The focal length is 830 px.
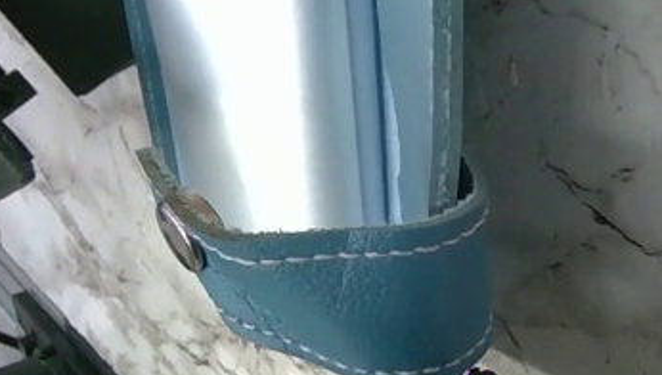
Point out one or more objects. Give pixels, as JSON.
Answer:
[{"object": "small metal snap", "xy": [173, 219]}]

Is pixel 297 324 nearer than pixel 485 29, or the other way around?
pixel 297 324

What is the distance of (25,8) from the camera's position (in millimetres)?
248

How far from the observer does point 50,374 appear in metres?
0.519

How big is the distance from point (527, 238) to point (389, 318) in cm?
5.0

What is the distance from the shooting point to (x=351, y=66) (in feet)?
0.476

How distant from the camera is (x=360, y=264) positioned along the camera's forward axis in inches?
4.21

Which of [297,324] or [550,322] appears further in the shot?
[550,322]

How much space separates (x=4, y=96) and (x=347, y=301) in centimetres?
18.4

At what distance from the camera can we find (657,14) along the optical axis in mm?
113

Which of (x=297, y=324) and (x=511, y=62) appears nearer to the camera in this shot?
(x=297, y=324)

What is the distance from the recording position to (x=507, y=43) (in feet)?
0.460

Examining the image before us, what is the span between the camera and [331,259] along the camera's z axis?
10.8cm

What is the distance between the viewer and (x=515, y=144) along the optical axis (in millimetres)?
145

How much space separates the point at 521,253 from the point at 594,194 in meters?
0.024

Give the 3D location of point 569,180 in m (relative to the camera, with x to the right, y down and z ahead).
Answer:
(0.040, -0.001, 0.136)

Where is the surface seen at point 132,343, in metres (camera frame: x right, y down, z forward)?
(-0.091, 0.075, 0.410)

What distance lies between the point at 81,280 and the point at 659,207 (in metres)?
0.385
